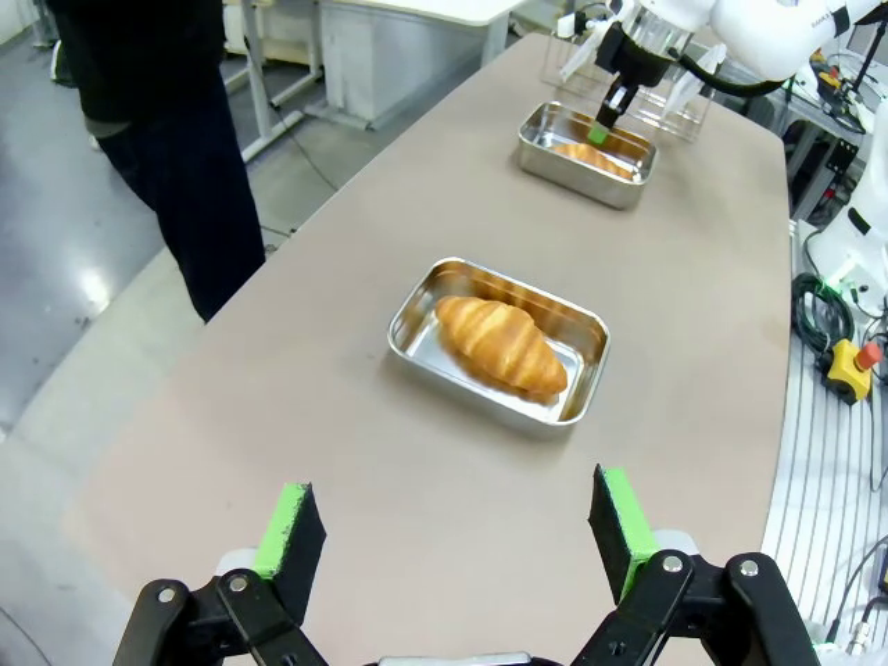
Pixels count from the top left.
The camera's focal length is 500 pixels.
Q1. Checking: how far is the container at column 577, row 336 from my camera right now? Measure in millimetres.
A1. About 481 millimetres.

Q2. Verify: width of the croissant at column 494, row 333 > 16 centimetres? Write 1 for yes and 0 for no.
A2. 0

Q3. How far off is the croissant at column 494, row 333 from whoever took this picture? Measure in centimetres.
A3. Somewhere near 45.8 centimetres.

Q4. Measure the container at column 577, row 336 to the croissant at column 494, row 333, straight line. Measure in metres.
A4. Around 0.088 metres, point to point.

